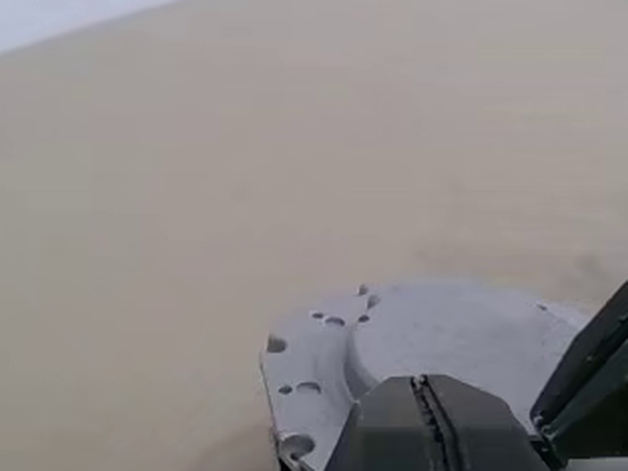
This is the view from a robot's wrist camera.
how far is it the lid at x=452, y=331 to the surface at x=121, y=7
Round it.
Around 22 in.
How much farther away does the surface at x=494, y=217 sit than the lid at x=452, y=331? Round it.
The gap is 6 in.
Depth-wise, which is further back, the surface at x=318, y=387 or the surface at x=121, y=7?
It's the surface at x=121, y=7.
